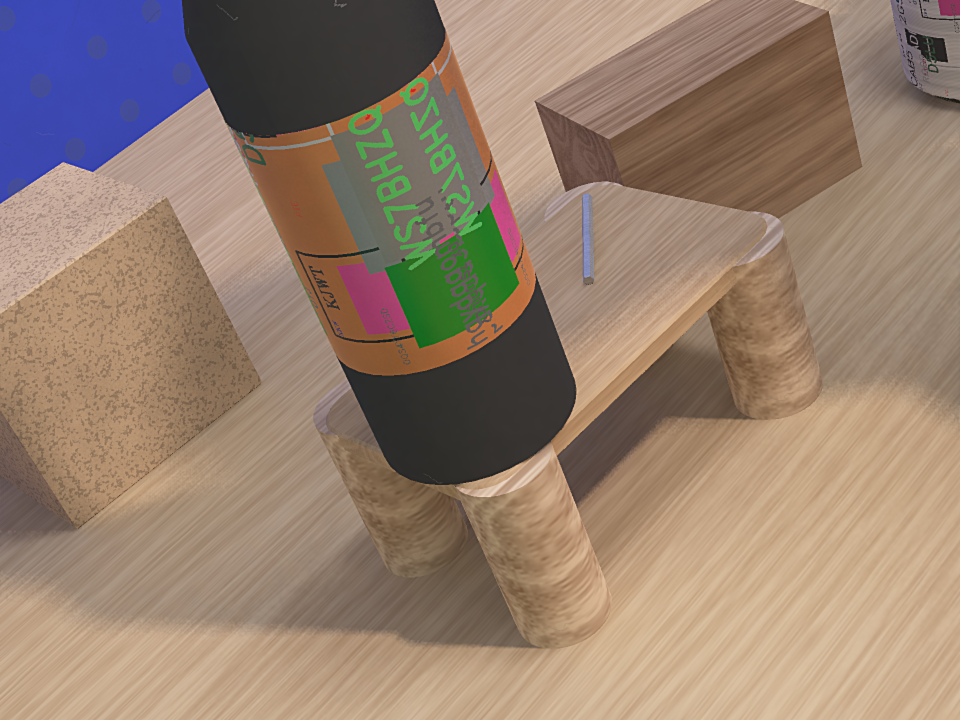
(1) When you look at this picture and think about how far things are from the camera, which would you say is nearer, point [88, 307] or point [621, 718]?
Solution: Going with point [621, 718].
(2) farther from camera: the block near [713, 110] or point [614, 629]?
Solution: The farther one is the block near [713, 110].
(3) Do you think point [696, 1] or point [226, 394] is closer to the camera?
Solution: point [226, 394]
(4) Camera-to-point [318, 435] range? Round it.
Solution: It's 59 centimeters away.
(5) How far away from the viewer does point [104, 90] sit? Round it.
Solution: Maybe 85 centimeters.
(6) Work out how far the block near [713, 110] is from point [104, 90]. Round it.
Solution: Looks like 41 centimeters.
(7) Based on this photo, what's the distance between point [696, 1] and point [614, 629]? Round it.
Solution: It comes to 42 centimeters.
